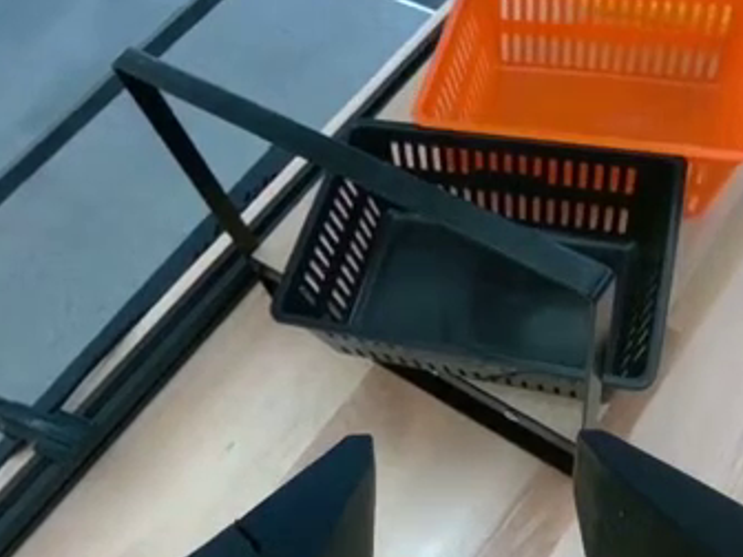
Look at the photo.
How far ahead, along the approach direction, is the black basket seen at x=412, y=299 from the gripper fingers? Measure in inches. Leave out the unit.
10.0
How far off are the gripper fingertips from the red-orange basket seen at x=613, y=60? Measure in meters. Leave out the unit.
0.357
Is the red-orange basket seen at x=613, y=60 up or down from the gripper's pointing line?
up
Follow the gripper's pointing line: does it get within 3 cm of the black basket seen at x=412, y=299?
no
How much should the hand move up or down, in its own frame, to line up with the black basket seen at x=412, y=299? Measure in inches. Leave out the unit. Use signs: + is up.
-2.0
